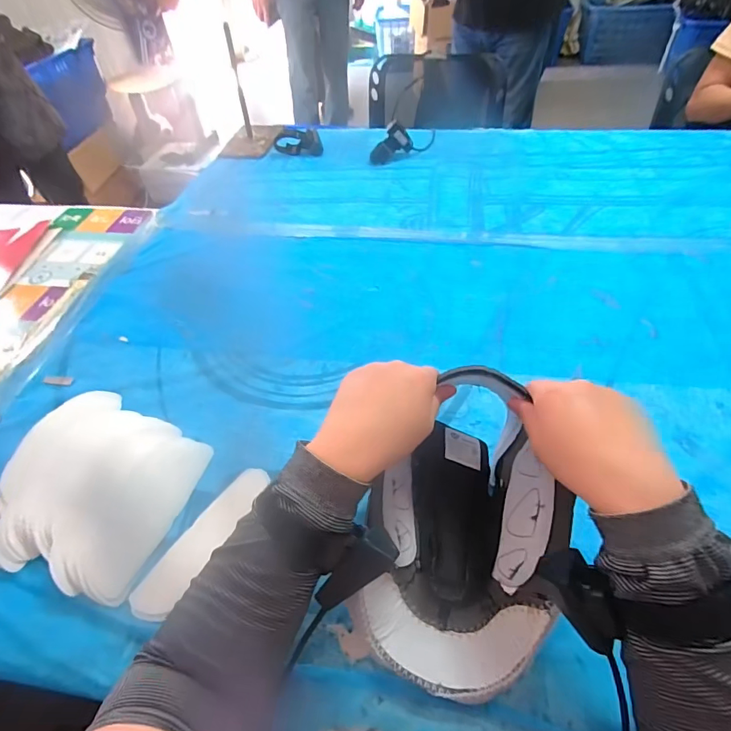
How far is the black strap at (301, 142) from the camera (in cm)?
111.8
